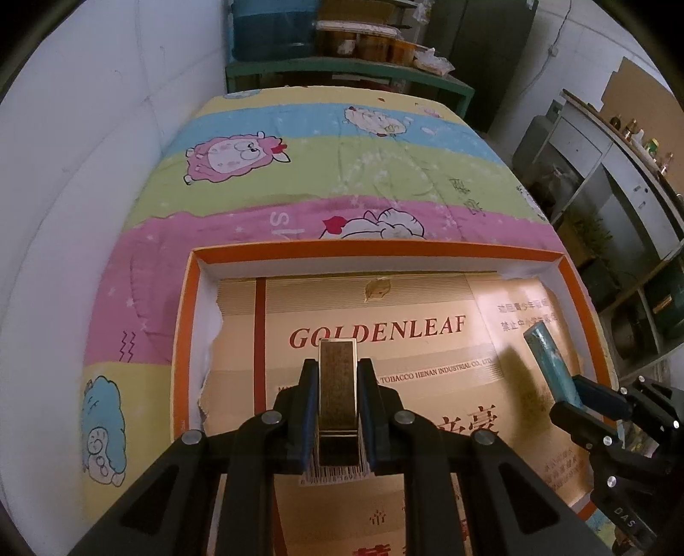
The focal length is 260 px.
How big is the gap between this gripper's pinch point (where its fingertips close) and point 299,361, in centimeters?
2.3

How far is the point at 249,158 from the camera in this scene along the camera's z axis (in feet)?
0.763

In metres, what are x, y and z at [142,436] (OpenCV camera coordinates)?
(-0.115, 0.080, 0.106)

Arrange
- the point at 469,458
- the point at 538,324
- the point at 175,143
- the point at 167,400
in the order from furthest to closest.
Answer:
the point at 175,143 > the point at 538,324 > the point at 167,400 > the point at 469,458

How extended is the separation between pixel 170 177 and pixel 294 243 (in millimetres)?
197

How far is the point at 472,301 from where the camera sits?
0.172 m

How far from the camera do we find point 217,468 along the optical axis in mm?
64

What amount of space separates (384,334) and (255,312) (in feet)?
0.256

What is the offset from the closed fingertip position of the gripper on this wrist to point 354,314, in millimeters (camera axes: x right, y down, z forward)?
(10, -25, 27)

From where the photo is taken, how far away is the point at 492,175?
0.283m

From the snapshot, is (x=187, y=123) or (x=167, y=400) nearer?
(x=167, y=400)

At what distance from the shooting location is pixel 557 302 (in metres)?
0.183

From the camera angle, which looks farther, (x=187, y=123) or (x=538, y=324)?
(x=187, y=123)

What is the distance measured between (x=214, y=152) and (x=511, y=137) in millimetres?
2222

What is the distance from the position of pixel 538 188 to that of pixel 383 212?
1.458 meters

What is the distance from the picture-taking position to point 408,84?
1.466 m

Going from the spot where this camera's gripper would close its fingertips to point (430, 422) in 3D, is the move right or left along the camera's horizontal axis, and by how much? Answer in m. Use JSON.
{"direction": "right", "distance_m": 0.030}

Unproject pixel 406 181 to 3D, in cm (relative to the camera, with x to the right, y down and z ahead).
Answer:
(6.7, -11.7, 23.6)

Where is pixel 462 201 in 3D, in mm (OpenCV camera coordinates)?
(127, -100, 235)

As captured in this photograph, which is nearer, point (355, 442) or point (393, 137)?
point (355, 442)

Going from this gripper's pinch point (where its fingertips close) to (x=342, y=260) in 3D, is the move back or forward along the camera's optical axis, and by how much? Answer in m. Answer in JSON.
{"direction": "forward", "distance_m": 0.028}

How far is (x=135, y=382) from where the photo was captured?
0.395 ft

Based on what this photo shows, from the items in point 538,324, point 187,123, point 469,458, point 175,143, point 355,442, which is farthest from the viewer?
point 187,123

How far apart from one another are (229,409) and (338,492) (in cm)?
7.0

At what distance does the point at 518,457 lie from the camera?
0.052 metres

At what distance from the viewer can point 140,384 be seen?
12.1cm

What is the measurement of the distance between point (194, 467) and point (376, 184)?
0.243m
